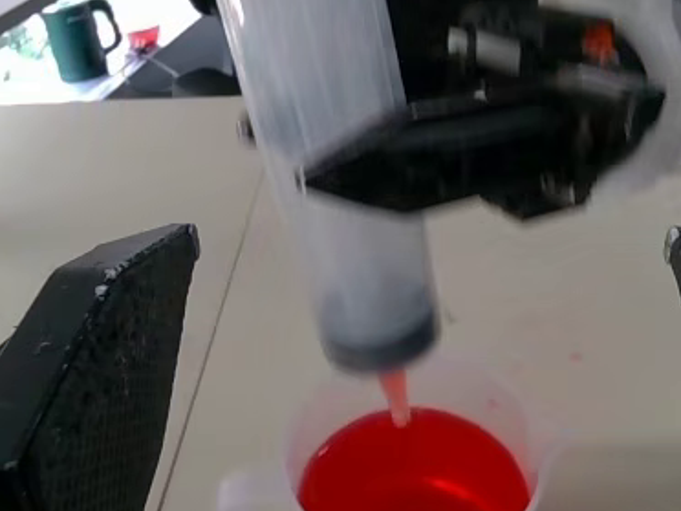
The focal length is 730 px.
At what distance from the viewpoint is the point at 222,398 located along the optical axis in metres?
0.41

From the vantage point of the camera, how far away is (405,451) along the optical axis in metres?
0.29

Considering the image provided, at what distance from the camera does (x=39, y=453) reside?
61 millimetres

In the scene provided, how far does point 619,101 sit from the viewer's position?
18.0 centimetres

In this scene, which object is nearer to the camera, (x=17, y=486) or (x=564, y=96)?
(x=17, y=486)

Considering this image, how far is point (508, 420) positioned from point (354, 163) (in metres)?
0.15

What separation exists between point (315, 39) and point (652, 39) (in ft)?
0.33

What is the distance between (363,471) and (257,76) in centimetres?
17.6

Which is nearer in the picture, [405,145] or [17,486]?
[17,486]

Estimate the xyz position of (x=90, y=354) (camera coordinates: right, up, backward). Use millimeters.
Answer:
(-23, -9, -70)

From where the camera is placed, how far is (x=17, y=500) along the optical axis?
6.0cm

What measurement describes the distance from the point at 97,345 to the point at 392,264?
0.14 metres

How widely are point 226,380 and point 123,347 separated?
35.4 cm

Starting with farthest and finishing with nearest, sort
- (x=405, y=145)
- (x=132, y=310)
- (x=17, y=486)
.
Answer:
1. (x=405, y=145)
2. (x=132, y=310)
3. (x=17, y=486)

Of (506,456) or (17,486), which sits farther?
(506,456)

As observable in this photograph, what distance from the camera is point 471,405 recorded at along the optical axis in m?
0.29

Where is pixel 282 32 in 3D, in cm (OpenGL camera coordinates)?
(-1.3, 5.2, -16.5)

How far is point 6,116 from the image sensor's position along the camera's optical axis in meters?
0.72

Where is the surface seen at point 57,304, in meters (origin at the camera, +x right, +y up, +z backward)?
(-0.028, -0.005, -0.073)

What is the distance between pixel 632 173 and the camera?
0.20m

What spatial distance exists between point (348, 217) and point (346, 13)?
0.169 ft

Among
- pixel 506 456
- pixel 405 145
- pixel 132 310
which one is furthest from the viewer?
pixel 506 456

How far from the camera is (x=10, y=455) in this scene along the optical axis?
59 millimetres
